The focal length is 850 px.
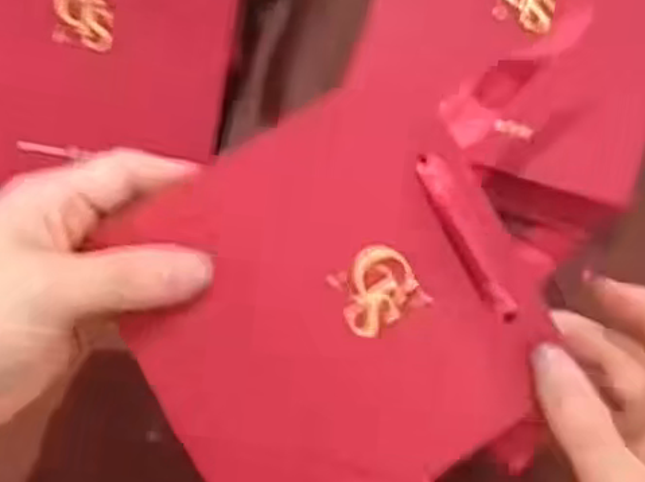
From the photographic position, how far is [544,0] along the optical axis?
16.52 inches

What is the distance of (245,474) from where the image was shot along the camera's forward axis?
296 mm

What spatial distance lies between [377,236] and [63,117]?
184 millimetres

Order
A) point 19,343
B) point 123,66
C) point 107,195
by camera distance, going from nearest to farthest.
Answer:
1. point 19,343
2. point 107,195
3. point 123,66

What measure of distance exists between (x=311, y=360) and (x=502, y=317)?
0.07 meters

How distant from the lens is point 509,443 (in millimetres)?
352

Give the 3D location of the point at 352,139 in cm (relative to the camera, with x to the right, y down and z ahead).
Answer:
(1.1, -3.7, 31.2)

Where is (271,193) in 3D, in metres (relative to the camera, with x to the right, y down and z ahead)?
(-0.019, -0.017, 0.307)

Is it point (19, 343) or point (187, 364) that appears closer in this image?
point (19, 343)

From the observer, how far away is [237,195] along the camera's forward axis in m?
0.31

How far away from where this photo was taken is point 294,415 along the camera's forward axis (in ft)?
0.99

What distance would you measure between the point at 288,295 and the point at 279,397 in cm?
3.6

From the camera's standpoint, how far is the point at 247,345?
30.2 centimetres

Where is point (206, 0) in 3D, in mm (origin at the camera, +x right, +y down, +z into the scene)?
(-55, -114, 401)

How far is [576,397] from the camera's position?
0.31 m

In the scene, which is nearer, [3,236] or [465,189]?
[3,236]

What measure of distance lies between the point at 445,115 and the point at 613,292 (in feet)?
0.30

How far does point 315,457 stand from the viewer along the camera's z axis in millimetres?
298

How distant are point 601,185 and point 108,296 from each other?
23.7cm

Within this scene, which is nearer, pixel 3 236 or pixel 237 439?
pixel 3 236

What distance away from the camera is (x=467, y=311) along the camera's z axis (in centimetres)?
31.8

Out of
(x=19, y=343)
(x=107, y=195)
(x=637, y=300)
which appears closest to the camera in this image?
(x=19, y=343)

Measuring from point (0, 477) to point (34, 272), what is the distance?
8.27 inches
